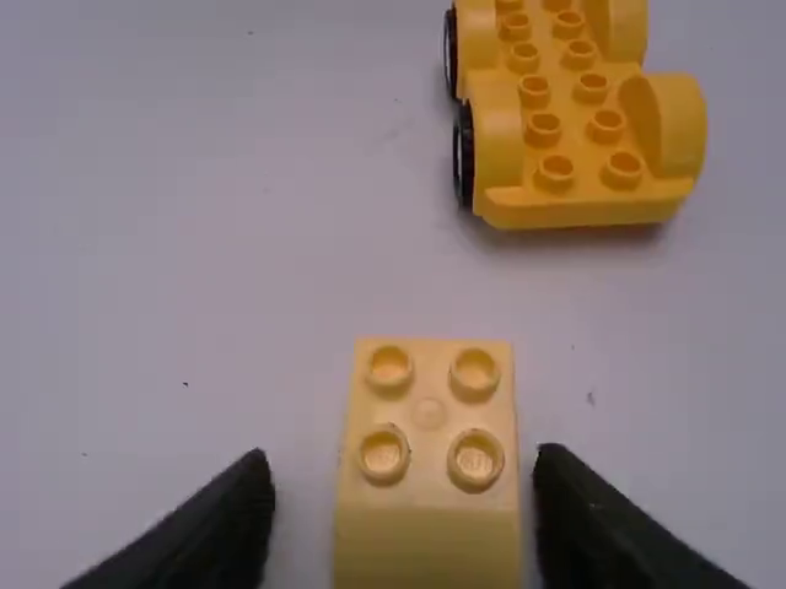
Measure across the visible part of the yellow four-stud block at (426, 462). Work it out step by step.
Real size ≈ 3.1 cm
Opposite edges: (339, 462), (517, 462)
Size in pixels = 517 − 339 = 178 px
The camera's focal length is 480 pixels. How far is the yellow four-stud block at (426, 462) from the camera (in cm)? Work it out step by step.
Depth = focal length × real size / size in pixels = 480 × 3.1 / 178 = 8.4 cm
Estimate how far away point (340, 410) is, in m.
0.11
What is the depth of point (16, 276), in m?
0.14
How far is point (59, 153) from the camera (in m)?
0.16
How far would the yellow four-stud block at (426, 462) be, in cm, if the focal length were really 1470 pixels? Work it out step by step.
Depth = focal length × real size / size in pixels = 1470 × 3.1 / 178 = 25.6 cm
